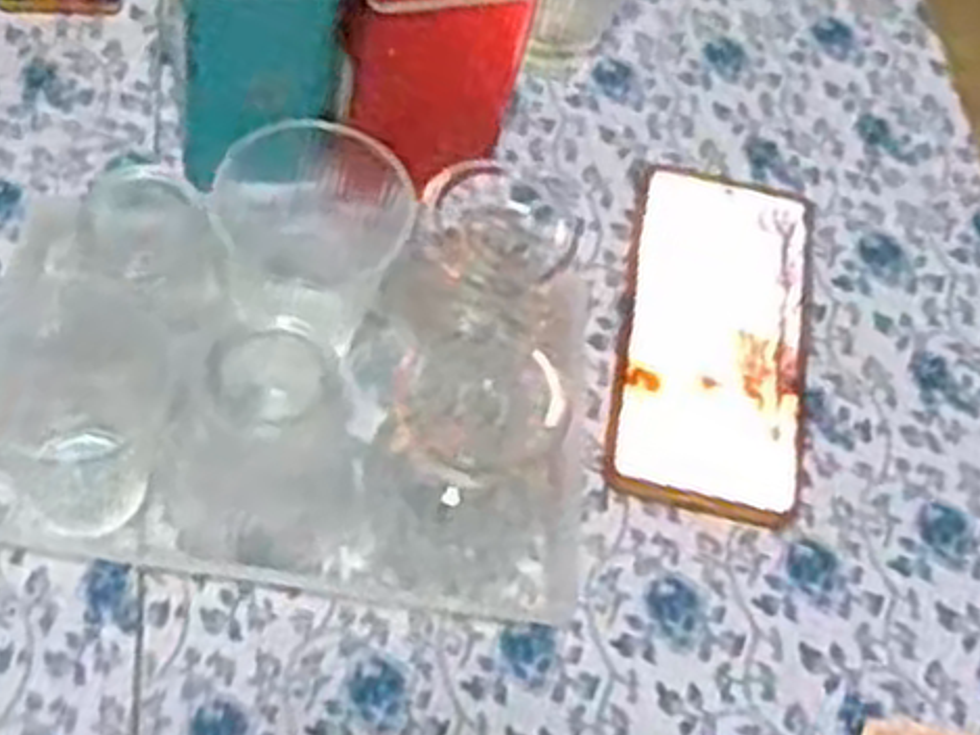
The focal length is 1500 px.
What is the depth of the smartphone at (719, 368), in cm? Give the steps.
Opposite edges: (742, 182), (695, 511)
Physical size across the view ≈ 14.1 cm
Size in pixels = √((742 - 695)² + (511 - 182)²) = 332 px
Depth = focal length · physical size / size in pixels = 1500 · 14.1 / 332 = 63.7 cm
